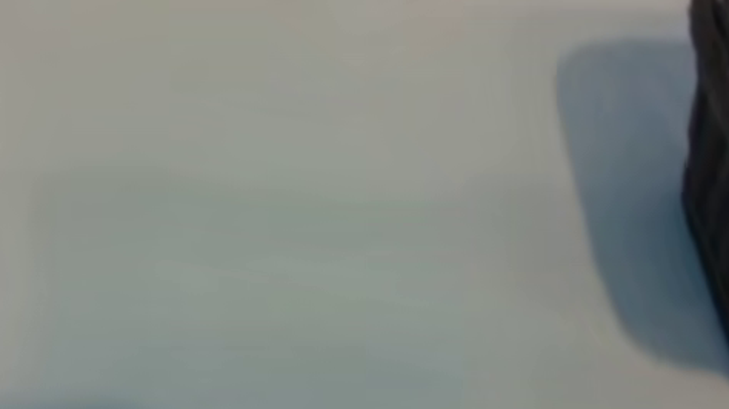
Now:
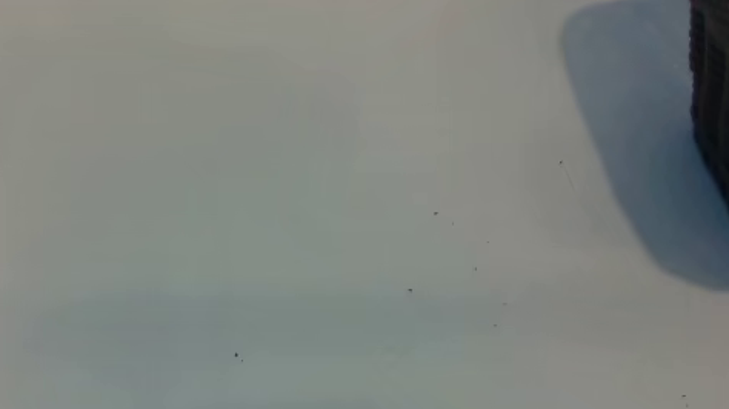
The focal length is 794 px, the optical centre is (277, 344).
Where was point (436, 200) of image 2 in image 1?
[413, 245]
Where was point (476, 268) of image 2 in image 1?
[447, 324]
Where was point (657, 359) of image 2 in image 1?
out of view
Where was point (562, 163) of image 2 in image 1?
[545, 216]
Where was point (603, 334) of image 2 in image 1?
[567, 408]
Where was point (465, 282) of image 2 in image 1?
[435, 339]
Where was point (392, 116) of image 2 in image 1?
[377, 145]
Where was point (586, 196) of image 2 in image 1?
[566, 255]
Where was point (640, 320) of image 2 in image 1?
[606, 397]
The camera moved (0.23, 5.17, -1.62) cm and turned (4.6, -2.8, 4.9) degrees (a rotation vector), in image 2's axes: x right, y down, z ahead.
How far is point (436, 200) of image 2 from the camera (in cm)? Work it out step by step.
In image 1: (413, 245)
Lens distortion: small
Corrected for the turn = (413, 245) rotated by (-4.6, 2.8, -4.9) degrees = (446, 296)
Shift in y = 296 - 200 = 96 px
Pixels from centre = 296 - 344 = -48 px
Depth = (focal length * move down - pixels from centre * move ahead) / shift = (794 * 5.17 - (-48) * (-1.62)) / 96 = (4104.98 - 77.76) / 96 = 4027.22 / 96 = 42.0 cm
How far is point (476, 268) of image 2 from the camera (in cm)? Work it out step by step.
In image 1: (447, 324)
Lens distortion: small
Corrected for the turn = (447, 324) rotated by (-4.6, 2.8, -4.9) degrees = (488, 372)
Shift in y = 372 - 268 = 104 px
Pixels from centre = 372 - 344 = 28 px
Depth = (focal length * move down - pixels from centre * move ahead) / shift = (794 * 5.17 - 28 * (-1.62)) / 104 = (4104.98 - (-45.36)) / 104 = 4150.34 / 104 = 39.9 cm
